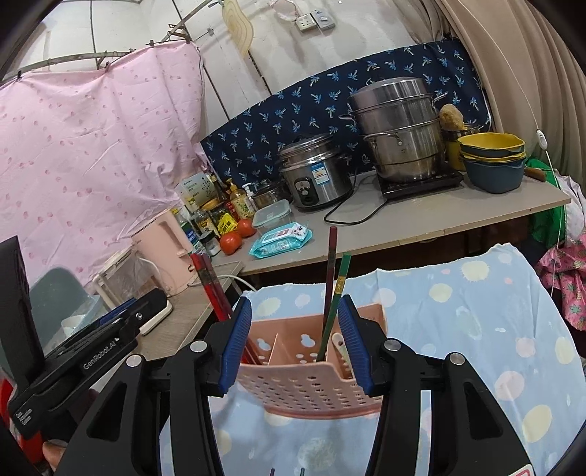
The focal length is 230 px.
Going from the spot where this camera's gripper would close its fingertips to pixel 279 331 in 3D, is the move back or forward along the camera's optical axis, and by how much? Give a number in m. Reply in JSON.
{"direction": "forward", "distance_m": 0.124}

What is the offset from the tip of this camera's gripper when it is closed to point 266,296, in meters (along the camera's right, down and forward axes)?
(-0.070, 0.085, 0.405)

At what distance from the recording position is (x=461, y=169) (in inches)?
24.81

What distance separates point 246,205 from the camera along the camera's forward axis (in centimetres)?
103.7

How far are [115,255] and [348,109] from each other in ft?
3.372

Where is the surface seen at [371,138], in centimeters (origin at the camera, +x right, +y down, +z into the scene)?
(23.4, -32.7, 60.8)

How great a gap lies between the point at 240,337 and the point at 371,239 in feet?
1.621

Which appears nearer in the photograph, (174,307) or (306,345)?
(306,345)

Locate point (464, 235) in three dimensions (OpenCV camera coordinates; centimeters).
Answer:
(50.4, -3.2, 53.7)

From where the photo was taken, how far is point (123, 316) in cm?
11.6

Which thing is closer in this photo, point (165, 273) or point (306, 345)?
point (306, 345)

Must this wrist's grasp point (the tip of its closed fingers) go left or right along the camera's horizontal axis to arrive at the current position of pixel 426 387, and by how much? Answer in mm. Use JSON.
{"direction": "right", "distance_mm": 47}

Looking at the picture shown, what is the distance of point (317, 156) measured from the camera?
752 millimetres

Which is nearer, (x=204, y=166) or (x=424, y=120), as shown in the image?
(x=424, y=120)

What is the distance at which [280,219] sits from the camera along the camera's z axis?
30.32 inches

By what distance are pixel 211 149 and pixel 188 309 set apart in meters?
0.934

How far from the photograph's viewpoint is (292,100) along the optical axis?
875 mm

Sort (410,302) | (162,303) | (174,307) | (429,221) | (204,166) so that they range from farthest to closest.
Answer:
1. (204,166)
2. (174,307)
3. (429,221)
4. (410,302)
5. (162,303)

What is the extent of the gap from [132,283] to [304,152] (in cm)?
72.8

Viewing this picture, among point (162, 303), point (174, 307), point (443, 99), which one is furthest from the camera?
point (443, 99)

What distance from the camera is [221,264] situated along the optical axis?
30.81 inches

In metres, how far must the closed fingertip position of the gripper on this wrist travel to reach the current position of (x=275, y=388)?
0.149

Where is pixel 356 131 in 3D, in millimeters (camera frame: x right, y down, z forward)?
(278, -513, 903)

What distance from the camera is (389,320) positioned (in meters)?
0.342

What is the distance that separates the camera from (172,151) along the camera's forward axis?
3.023 ft

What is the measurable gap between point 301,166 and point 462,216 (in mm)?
543

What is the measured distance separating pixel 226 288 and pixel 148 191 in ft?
1.969
